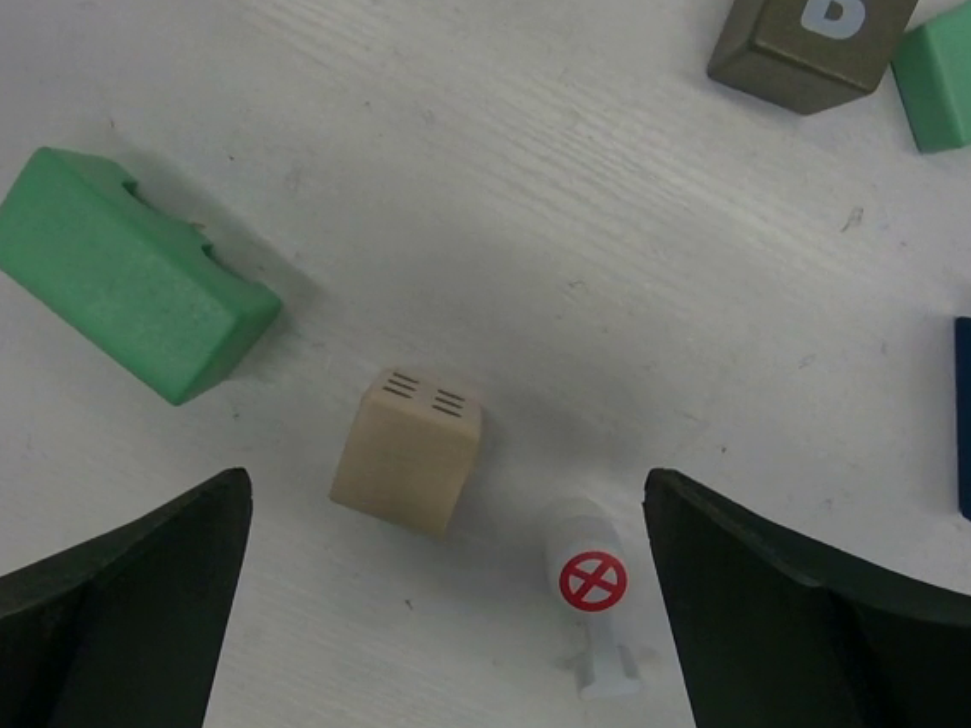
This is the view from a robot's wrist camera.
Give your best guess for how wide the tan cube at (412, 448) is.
Maybe 2.9 cm.
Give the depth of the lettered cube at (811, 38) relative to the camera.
Depth: 13.6 cm.
